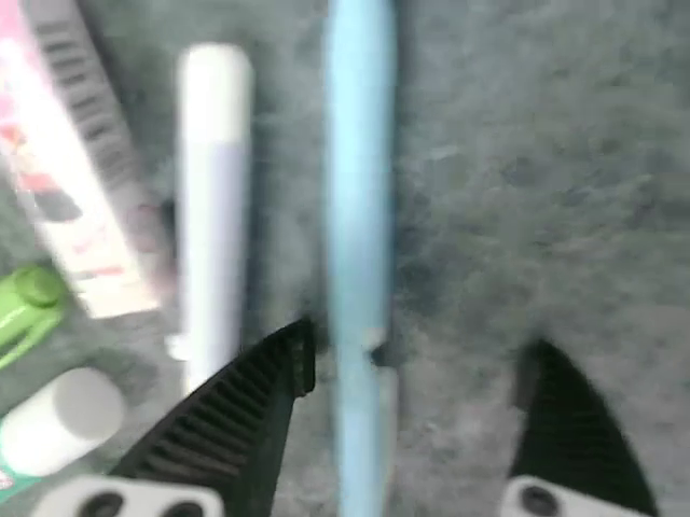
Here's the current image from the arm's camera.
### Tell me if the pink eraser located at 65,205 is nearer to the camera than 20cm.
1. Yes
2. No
1.

